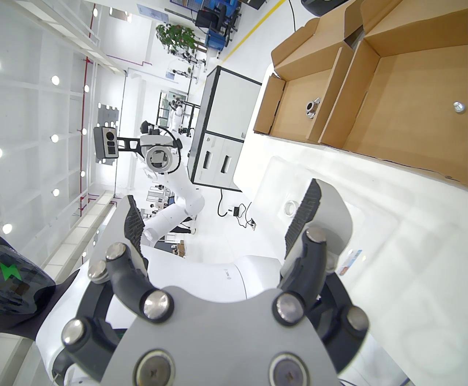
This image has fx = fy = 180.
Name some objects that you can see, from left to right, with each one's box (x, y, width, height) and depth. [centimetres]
- silver metal bolt: [61, 319, 24, 26], 5.7 cm
- silver metal bolt: [88, 260, 19, 21], 7.1 cm
- silver metal bolt: [106, 242, 20, 18], 7.5 cm
- silver metal bolt: [135, 350, 40, 36], 4.5 cm
- silver metal bolt: [143, 290, 27, 30], 5.5 cm
- green potted plant: [156, 24, 40, 28], 388.9 cm
- gray metal cabinet: [188, 66, 73, 124], 103.3 cm
- brown cardboard box: [254, 0, 108, 143], 46.5 cm
- silver metal bolt: [269, 353, 39, 33], 4.2 cm
- silver metal bolt: [276, 293, 28, 30], 5.3 cm
- silver metal bolt: [306, 226, 20, 17], 7.3 cm
- silver metal bolt: [347, 306, 22, 25], 6.3 cm

